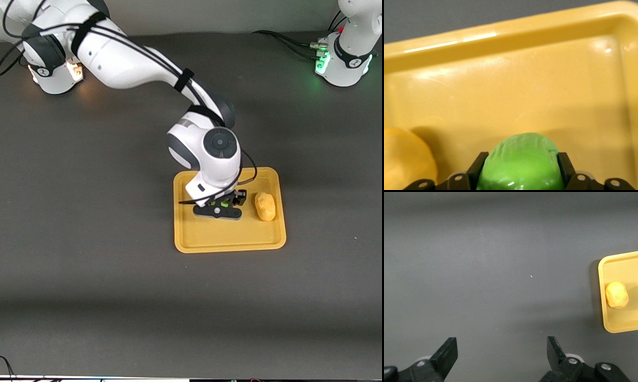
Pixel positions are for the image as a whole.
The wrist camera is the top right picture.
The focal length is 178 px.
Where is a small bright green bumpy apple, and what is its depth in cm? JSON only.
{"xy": [519, 172], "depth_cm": 11.6}
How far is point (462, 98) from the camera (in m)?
0.208
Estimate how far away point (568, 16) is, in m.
0.172
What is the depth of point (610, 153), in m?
0.208
